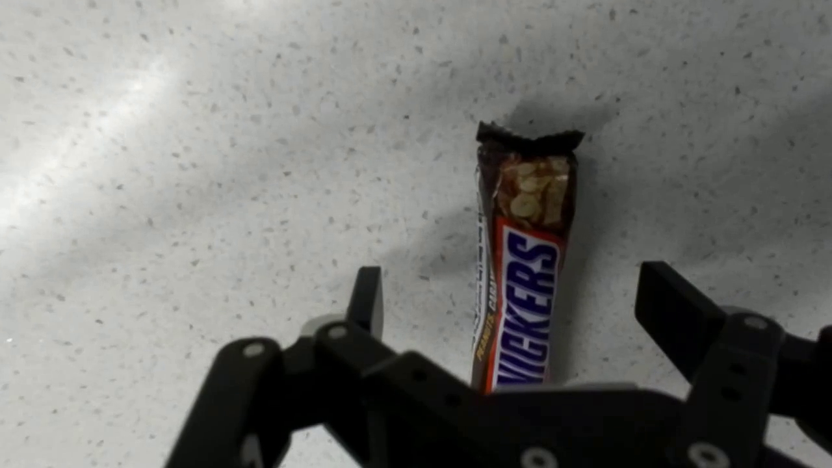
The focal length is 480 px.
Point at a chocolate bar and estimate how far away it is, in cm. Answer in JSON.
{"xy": [527, 168], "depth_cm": 14.7}
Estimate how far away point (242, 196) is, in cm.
17.3
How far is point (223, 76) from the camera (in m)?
0.16
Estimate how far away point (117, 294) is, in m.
0.19
